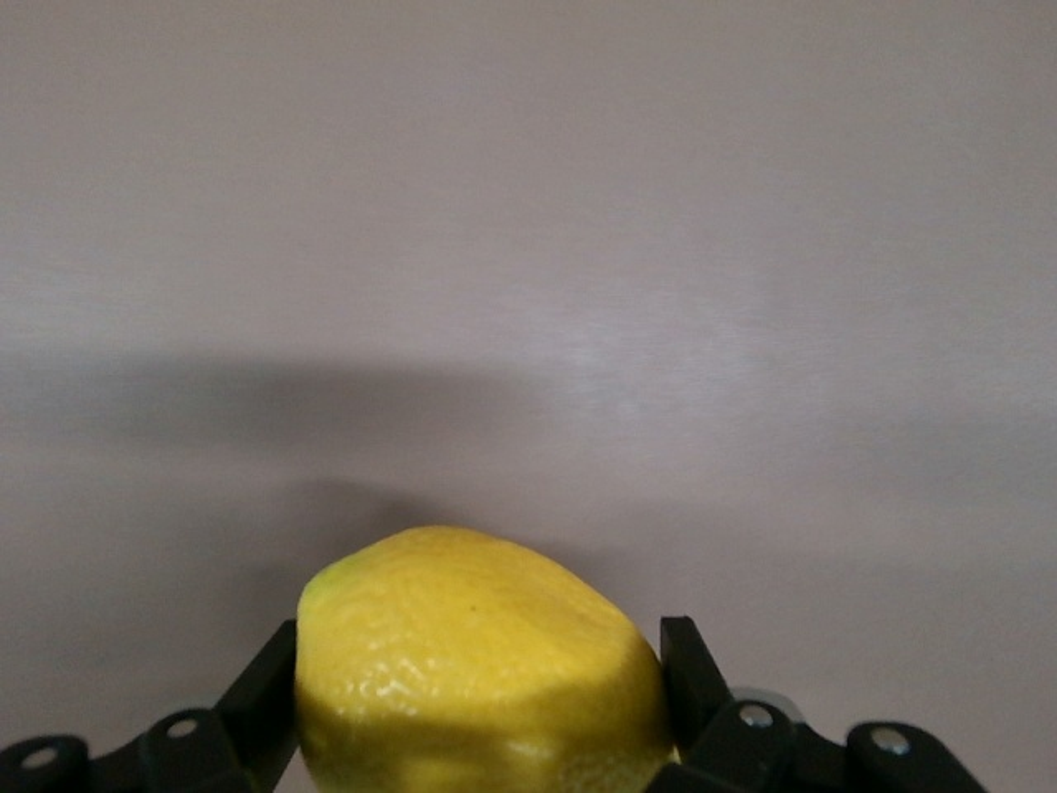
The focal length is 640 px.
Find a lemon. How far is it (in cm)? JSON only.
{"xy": [464, 668], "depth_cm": 11.8}
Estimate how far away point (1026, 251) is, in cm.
23.9
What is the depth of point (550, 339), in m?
0.230
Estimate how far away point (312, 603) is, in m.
0.136
